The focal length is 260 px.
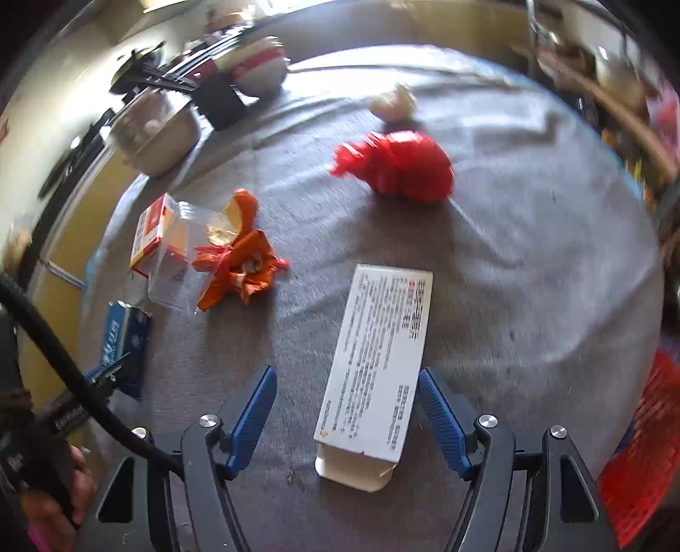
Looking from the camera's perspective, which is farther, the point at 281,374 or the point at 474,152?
the point at 474,152

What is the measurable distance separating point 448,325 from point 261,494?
0.526 ft

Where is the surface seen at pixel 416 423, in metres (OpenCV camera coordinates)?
(0.039, 0.067, 0.126)

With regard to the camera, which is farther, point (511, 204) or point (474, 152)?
point (474, 152)

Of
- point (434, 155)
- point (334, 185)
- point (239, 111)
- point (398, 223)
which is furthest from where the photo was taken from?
point (239, 111)

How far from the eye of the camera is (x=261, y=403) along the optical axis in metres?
0.10

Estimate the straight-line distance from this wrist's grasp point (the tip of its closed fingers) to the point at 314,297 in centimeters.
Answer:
6.0

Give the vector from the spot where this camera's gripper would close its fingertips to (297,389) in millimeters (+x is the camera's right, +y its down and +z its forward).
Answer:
(-30, 18, 22)

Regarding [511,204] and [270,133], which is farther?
[270,133]

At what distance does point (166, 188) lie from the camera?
0.33 meters

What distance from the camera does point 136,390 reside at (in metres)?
0.18

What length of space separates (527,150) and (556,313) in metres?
0.16

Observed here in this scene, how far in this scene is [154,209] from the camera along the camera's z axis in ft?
0.70

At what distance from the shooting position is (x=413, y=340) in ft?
0.42

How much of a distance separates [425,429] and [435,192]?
0.15 meters

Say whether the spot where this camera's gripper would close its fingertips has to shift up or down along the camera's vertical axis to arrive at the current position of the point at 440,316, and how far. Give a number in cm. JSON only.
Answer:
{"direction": "up", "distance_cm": 2.6}

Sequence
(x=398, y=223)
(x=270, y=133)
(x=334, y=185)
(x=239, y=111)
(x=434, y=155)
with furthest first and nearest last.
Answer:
(x=239, y=111) → (x=270, y=133) → (x=334, y=185) → (x=398, y=223) → (x=434, y=155)

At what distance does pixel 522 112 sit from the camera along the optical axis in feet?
0.62

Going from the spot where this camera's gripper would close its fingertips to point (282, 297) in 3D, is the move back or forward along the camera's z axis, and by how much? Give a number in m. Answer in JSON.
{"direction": "forward", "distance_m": 0.049}

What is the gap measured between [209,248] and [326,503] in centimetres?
19.6

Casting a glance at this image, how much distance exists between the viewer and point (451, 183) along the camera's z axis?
0.16 metres

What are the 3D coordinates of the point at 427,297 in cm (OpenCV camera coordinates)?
(4.5, -0.1, 13.5)

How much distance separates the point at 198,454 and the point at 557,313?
189 mm

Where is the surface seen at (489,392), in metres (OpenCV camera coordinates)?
(0.079, 0.050, 0.120)

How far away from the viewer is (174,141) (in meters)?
0.32

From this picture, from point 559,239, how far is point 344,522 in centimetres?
23.3

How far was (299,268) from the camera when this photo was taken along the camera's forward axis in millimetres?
184
